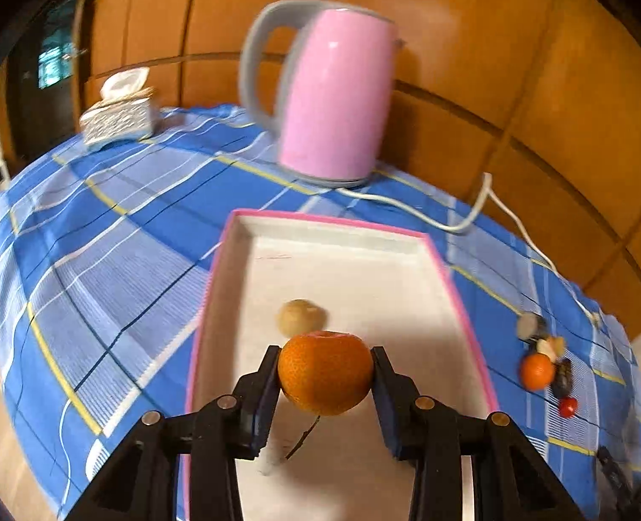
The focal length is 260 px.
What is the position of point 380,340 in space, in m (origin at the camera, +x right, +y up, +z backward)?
(0.045, -0.059, -0.186)

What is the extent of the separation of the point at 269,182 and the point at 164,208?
5.20 inches

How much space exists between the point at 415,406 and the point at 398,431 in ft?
0.03

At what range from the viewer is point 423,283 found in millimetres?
233

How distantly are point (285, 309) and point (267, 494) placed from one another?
11.7cm

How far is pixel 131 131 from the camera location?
373mm

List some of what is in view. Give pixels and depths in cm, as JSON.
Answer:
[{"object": "mandarin", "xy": [326, 372], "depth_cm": 8.8}]

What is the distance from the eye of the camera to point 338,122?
270 millimetres

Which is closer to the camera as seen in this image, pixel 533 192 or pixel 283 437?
pixel 283 437

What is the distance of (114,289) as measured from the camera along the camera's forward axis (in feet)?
0.55

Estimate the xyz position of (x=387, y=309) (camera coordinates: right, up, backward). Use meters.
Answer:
(0.055, -0.040, -0.207)

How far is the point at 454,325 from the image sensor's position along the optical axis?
18.7 cm

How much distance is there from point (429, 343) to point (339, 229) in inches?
5.00

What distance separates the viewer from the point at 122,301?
0.532ft

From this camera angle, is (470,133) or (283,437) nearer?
(283,437)

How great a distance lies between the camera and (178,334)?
156mm

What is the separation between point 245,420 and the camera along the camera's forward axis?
65 millimetres

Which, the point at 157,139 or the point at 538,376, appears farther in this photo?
the point at 157,139
